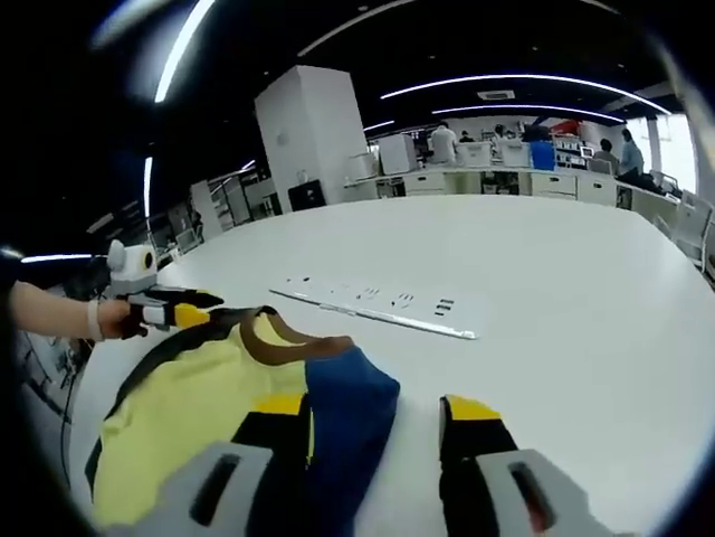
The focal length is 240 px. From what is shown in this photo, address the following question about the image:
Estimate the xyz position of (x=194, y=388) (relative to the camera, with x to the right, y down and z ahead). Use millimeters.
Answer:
(-168, 97, 162)

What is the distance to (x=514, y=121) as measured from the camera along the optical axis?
4097mm

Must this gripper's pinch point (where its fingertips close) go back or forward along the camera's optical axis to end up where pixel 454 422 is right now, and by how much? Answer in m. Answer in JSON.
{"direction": "back", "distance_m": 0.051}

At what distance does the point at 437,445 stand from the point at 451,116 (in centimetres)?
704.2

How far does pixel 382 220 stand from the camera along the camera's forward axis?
542 millimetres

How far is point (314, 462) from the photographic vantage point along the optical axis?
3.88 inches

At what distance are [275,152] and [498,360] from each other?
3364mm

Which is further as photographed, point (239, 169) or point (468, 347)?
point (239, 169)

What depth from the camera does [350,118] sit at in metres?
2.594

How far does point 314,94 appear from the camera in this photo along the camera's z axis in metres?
2.086

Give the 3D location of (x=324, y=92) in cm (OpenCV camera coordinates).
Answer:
(-59.1, -244.5, 218.3)

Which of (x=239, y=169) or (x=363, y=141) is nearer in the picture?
(x=363, y=141)

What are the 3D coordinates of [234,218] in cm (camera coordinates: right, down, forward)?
(-354.3, -174.4, 516.6)

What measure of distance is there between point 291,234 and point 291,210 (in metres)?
2.560

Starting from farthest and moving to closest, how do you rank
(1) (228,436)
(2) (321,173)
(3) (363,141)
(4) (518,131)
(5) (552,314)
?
(4) (518,131) > (3) (363,141) > (2) (321,173) > (5) (552,314) > (1) (228,436)

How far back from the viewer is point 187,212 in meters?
4.224

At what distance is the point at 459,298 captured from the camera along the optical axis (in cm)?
21.8

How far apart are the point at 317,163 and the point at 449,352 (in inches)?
107.57

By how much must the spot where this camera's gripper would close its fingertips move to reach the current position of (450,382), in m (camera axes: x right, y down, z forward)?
(0.041, 0.008, 0.013)

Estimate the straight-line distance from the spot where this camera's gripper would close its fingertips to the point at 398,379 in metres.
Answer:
0.028

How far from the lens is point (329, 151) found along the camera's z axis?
243.2cm

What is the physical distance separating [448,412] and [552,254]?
0.281 meters

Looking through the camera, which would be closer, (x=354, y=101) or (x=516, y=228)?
(x=516, y=228)

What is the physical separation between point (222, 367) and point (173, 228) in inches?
241.45

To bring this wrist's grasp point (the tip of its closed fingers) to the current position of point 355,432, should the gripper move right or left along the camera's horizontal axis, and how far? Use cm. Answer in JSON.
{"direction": "left", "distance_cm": 2.0}

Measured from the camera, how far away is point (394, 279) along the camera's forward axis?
0.281 meters

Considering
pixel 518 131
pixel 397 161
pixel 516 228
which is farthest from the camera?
pixel 518 131
